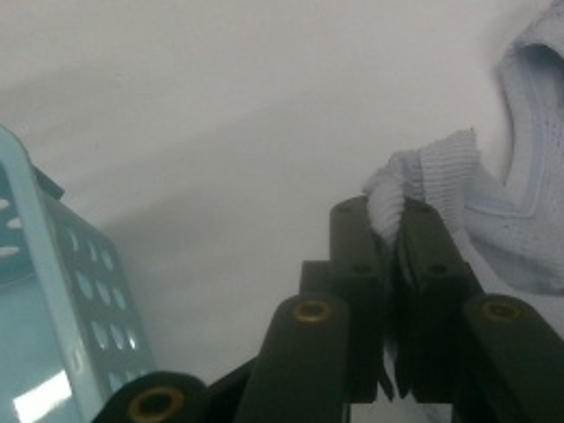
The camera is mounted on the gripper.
- I want the one farther from the camera, pixel 502,68 or pixel 406,231.
- Pixel 502,68
- Between pixel 204,254 and pixel 94,1, how much farther out is the latter?
- 31 mm
- Give the depth of pixel 393,113 relative to the camera.
- 215 mm
- If I drew a straight line from pixel 94,1 to pixel 502,68, how long would it be?
- 196 mm
- Is pixel 5,254 further away from the camera than pixel 202,133? Reply YES or NO.
- NO
- Judging from the image, how far is pixel 202,133 from pixel 204,254?
- 54 mm
